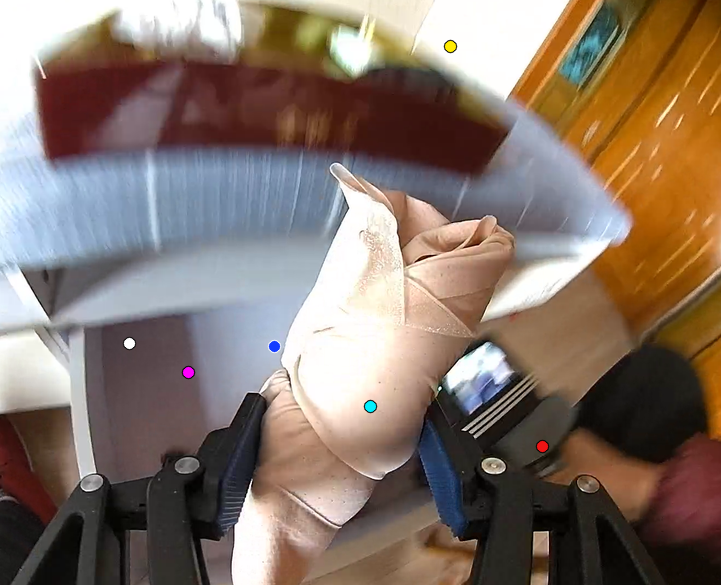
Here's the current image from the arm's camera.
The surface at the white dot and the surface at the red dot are four hundred thirty-eight millimetres apart.
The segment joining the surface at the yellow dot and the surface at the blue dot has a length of six hundred eighty-nine millimetres.
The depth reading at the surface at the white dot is three hundred fifty-one millimetres.
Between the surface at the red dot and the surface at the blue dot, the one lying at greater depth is the surface at the blue dot.
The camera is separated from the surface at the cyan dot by ninety-five millimetres.
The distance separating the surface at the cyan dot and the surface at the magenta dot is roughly three hundred forty-seven millimetres.
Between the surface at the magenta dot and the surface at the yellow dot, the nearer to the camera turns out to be the surface at the magenta dot.
